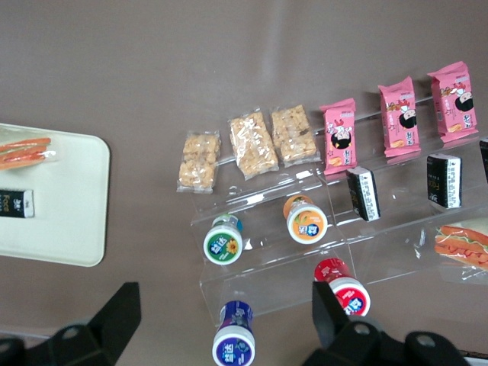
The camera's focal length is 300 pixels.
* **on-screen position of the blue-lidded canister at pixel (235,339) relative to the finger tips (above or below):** below
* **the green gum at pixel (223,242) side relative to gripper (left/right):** left
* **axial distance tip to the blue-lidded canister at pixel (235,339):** 19.7 cm
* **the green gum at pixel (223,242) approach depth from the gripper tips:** 25.5 cm
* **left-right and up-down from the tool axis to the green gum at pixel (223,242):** left 2.6 cm; down 6.4 cm
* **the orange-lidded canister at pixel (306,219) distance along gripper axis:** 25.7 cm
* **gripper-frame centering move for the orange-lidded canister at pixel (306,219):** right 9.2 cm; down 3.1 cm
